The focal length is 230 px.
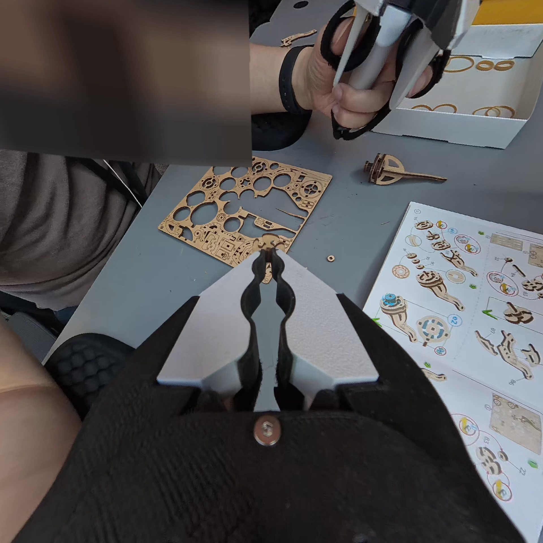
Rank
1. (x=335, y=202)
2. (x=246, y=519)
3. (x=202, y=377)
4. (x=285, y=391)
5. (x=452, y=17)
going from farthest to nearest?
(x=335, y=202)
(x=285, y=391)
(x=452, y=17)
(x=202, y=377)
(x=246, y=519)

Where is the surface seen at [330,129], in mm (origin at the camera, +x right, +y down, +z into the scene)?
(87, -209, 335)

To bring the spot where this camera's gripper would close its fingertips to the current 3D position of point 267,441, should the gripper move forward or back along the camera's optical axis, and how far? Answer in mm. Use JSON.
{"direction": "back", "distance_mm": 100}

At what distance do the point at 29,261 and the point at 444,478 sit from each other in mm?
425

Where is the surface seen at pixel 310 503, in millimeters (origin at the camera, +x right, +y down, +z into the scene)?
(7, 41, 40)

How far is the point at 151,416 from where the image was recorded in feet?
0.18

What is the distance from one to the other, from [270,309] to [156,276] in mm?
156

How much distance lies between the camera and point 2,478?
152 millimetres

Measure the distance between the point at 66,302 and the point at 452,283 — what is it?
603 millimetres

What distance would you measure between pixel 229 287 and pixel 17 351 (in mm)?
257

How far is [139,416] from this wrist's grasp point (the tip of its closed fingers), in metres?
0.11

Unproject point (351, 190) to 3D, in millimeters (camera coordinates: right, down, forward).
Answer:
(99, -100, 282)

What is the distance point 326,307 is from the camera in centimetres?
8.9

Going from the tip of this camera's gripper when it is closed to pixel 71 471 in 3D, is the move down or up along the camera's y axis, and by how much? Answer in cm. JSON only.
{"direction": "down", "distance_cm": 5.5}

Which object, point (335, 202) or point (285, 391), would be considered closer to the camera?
point (285, 391)

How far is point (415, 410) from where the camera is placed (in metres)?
0.06

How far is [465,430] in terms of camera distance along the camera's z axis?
163 millimetres

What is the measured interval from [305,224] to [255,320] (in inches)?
5.04

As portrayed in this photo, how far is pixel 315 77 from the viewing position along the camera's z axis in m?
0.23

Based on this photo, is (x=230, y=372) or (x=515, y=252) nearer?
(x=230, y=372)

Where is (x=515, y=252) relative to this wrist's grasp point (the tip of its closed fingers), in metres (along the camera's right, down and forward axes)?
(0.224, -0.004, 0.055)

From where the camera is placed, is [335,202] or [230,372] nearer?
[230,372]

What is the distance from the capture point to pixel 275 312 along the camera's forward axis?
0.24 m

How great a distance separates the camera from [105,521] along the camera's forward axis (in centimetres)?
3.9

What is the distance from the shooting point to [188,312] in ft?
0.29

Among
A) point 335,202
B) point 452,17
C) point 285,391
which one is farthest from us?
point 335,202

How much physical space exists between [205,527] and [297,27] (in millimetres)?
735
